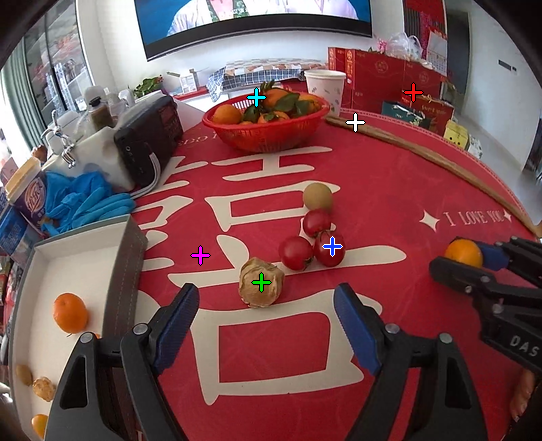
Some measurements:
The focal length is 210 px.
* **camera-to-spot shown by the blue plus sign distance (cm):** 13
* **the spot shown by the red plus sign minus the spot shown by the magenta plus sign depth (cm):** 75
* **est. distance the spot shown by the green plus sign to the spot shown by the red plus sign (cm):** 162
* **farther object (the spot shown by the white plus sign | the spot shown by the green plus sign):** spot shown by the white plus sign
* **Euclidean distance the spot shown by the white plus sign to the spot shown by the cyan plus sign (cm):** 17
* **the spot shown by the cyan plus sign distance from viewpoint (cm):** 30
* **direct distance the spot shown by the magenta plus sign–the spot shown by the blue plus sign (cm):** 10
